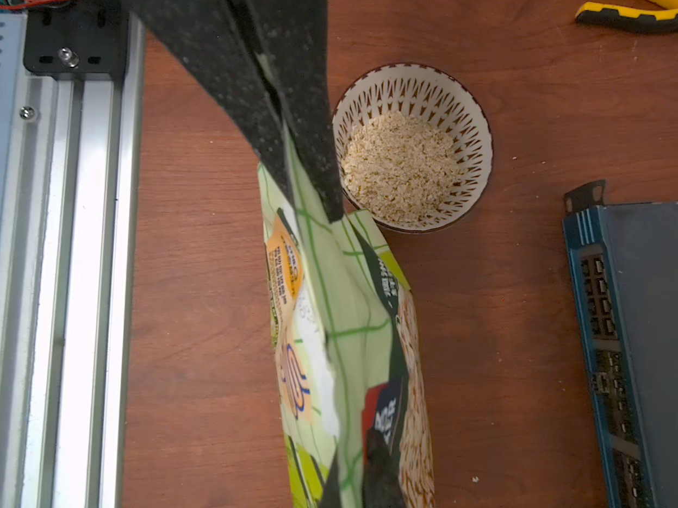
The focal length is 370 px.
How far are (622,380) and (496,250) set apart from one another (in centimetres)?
12.4

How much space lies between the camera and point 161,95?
0.999 feet

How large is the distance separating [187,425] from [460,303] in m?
0.218

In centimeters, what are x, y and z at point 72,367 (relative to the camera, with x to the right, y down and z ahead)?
(-18.6, 7.4, 27.3)

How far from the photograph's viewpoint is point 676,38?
1.097 ft

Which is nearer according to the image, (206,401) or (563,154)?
(206,401)

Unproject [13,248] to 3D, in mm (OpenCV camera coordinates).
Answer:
(-234, -4, 282)

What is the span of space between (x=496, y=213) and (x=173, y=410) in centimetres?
28.6

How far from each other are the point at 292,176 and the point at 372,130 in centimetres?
21.5

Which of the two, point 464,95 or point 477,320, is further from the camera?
point 477,320

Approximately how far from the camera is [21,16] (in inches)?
12.06

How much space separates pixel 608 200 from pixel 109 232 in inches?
16.20

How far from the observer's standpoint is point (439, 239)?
0.295m

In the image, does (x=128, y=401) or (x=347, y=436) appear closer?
(x=347, y=436)

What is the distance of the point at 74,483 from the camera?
0.860 ft

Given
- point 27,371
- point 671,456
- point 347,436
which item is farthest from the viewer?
point 27,371

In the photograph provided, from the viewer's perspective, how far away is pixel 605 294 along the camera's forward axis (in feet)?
0.856

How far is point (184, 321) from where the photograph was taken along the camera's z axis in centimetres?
28.0

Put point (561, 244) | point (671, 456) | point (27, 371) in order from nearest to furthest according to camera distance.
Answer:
point (671, 456) < point (27, 371) < point (561, 244)

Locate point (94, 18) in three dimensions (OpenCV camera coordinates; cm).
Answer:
(-19.2, -17.5, 30.0)

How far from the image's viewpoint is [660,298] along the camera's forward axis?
0.820 ft

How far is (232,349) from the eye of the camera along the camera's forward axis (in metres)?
0.278

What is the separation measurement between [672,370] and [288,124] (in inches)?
12.25
